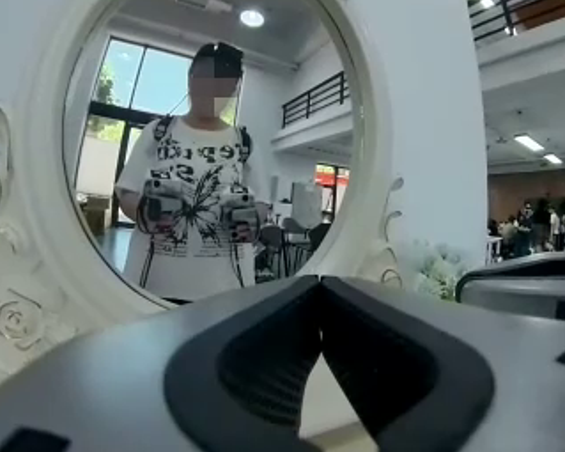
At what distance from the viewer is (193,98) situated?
33.8cm

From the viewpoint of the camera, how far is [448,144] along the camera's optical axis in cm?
58.3

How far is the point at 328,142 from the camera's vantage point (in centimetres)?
43.6

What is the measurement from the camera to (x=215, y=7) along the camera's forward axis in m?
0.317

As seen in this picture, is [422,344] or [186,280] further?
[186,280]

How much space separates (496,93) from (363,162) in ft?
9.593

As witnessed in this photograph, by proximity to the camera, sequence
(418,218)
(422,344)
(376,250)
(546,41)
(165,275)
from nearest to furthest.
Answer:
(422,344)
(165,275)
(376,250)
(418,218)
(546,41)

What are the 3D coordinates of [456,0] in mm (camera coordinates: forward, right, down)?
(652, 669, -834)

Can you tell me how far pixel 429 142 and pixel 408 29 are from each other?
0.286m

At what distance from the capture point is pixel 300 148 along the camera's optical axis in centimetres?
41.9

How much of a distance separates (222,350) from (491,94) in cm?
334.9

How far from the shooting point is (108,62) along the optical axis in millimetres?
273

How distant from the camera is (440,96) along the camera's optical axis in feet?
1.820

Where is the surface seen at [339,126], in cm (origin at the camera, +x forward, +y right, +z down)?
(43.9, 9.9, -17.2)

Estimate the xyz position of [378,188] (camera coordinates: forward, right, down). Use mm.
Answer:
(443, 165, -60)

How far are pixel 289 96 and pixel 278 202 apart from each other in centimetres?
17.4

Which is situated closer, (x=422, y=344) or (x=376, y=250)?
(x=422, y=344)

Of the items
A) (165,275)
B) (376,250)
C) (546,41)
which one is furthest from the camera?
(546,41)

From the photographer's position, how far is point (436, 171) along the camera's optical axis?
0.550 metres

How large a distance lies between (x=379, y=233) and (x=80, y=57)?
20.03 inches

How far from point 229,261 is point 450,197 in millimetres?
544

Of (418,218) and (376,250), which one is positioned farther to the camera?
(418,218)

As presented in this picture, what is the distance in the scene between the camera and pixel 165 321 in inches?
3.34
